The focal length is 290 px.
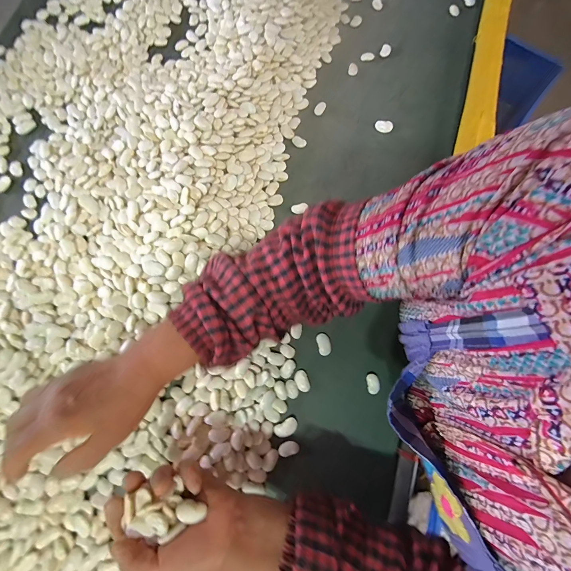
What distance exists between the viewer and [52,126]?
1.546 feet

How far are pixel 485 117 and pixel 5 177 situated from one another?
73.0cm

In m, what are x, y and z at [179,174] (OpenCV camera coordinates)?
(-0.148, -0.155, 0.409)

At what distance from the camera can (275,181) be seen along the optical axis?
44.9cm

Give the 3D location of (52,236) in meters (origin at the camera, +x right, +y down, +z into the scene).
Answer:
(-0.329, -0.069, 0.414)

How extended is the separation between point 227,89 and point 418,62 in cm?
33.2

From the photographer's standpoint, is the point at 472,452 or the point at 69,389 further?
the point at 69,389

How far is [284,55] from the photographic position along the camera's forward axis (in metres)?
0.491

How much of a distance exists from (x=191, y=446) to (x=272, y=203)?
339 mm

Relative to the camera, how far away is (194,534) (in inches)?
9.78

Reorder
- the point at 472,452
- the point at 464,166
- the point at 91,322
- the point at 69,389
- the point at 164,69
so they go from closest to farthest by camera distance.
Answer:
the point at 464,166
the point at 472,452
the point at 69,389
the point at 91,322
the point at 164,69

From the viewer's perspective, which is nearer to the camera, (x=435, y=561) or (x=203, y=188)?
(x=435, y=561)

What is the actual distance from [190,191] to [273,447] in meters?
0.349

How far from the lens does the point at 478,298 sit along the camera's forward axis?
0.593 ft

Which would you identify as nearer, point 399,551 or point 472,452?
point 472,452

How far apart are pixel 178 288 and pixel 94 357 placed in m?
0.136

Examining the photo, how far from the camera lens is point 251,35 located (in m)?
0.487

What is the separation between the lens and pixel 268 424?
0.368 metres

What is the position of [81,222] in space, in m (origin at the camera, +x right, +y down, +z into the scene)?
(-0.290, -0.089, 0.417)

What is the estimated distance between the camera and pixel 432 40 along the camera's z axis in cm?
52.3

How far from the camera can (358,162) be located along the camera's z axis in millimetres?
469

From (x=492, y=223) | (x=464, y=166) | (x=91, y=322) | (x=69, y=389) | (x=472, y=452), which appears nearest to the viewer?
(x=492, y=223)
